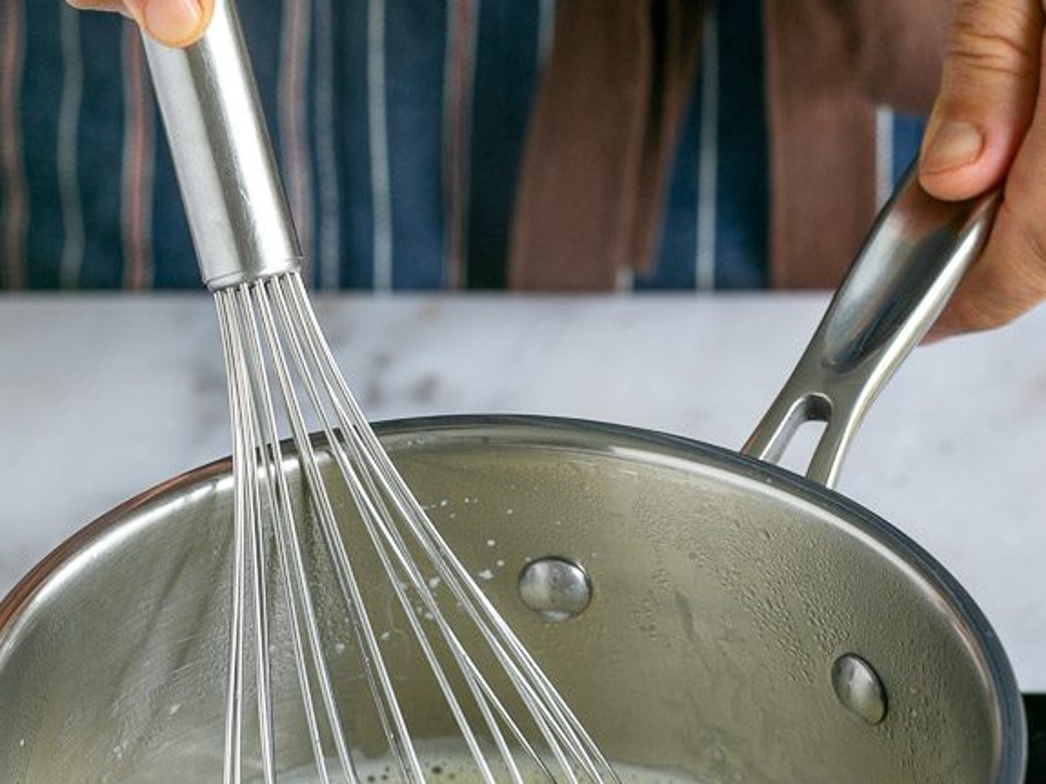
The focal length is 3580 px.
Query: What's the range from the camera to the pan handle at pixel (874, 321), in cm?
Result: 68.3
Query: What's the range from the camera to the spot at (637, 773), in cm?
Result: 77.7
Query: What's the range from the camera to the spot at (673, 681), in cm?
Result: 74.9
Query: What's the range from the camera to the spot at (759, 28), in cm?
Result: 98.1
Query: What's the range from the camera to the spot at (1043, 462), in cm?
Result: 86.1
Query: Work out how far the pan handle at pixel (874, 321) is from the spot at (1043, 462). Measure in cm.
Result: 18.7
